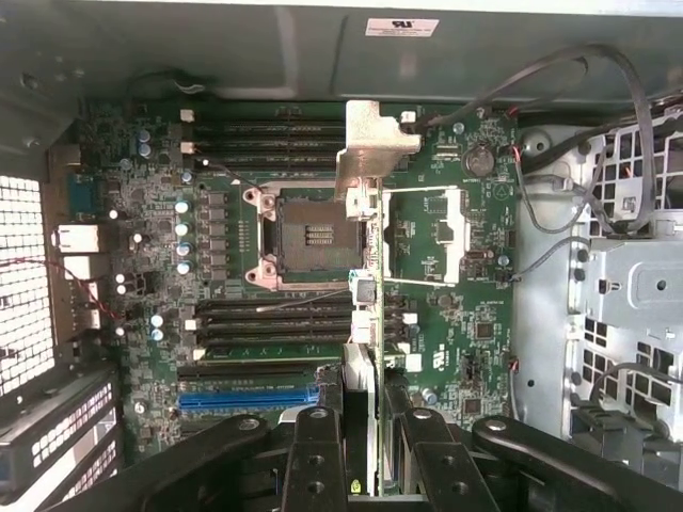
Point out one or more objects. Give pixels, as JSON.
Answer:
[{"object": "motherboard", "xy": [448, 245]}]

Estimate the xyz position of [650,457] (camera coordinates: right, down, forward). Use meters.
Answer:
(0.187, 0.118, 0.250)

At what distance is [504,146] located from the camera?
0.969 ft

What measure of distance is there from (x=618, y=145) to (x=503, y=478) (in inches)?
11.12

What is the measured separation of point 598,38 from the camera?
19.0 cm

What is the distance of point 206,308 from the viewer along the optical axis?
0.29 metres

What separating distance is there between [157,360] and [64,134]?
0.16m

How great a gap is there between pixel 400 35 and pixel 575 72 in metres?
0.11

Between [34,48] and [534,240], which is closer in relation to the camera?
[34,48]

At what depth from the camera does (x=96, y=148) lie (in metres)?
0.28

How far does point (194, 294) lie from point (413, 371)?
16.8 centimetres

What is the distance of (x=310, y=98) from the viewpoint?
28.4cm

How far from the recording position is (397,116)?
28.7cm

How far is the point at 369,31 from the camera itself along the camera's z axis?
18.7cm

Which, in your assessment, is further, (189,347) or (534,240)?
(534,240)

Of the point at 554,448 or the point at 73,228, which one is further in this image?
the point at 73,228

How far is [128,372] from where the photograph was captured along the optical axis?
11.64 inches

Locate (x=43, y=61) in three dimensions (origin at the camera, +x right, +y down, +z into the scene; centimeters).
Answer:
(-14.3, -9.6, 20.0)
